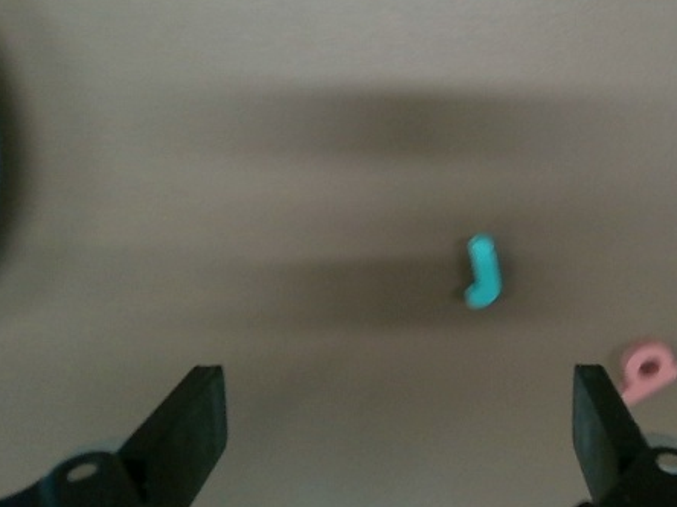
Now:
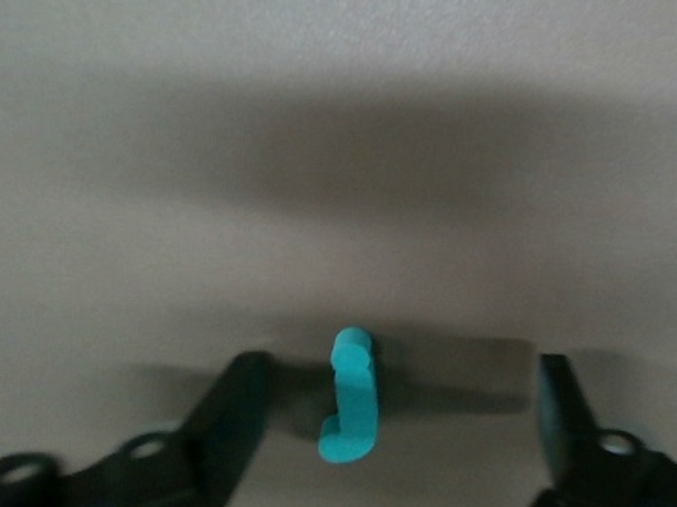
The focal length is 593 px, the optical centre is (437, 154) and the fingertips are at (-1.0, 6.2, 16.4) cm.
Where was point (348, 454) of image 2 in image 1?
[488, 298]
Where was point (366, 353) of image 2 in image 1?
[490, 246]
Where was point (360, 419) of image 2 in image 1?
[490, 281]
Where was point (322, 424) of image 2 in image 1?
[466, 289]
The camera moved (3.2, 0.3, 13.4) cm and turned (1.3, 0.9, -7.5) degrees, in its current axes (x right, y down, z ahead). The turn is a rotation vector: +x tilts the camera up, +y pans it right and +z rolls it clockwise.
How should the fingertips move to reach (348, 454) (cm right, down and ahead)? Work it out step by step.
In image 1: (488, 298)
Lens distortion: small
Corrected for the turn = (488, 298) rotated by (-1.3, -0.9, 7.5) degrees = (459, 317)
Parallax in y = 317 − 454 = -137 px
Pixels from centre = 317 − 154 = 163 px
Depth = (focal length × move down − pixels from centre × move ahead) / parallax = (593 × 0.3 − 163 × 13.4) / (-137) = (177.9 − 2184.2) / (-137) = -2006.3 / (-137) = 14.6 cm
Right of the camera = (x − centre x) × depth / focal length = (348 − 437) × 14.6 / 593 = -2.2 cm
Down from the camera = (y − centre y) × depth / focal length = (454 − 154) × 14.6 / 593 = 7.4 cm
From the fingertips = (right, down, depth) − fingertips = (-2.2, 7.4, 14.6) − (-1.0, 6.2, 16.4) = (-1.2, 1.2, -1.8) cm
Would closing now pinch that exact spot? maybe
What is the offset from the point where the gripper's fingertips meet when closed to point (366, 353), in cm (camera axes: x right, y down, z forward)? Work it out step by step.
In image 1: (490, 246)
Lens distortion: small
Corrected for the turn = (490, 246) rotated by (-1.3, -0.9, 7.5) degrees = (467, 265)
Parallax in x = 467 − 366 = 101 px
Pixels from centre = 467 − 437 = 30 px
Depth = (focal length × move right − pixels from centre × move ahead) / parallax = (593 × 3.2 − 30 × 13.4) / 101 = (1897.6 − 402) / 101 = 1495.6 / 101 = 14.8 cm
Right of the camera = (x − centre x) × depth / focal length = (366 − 437) × 14.8 / 593 = -1.8 cm
Down from the camera = (y − centre y) × depth / focal length = (353 − 154) × 14.8 / 593 = 5.0 cm
From the fingertips = (right, down, depth) − fingertips = (-1.8, 5.0, 14.8) − (-1.0, 6.2, 16.4) = (-0.8, -1.2, -1.6) cm
Would closing now pinch that exact spot? maybe
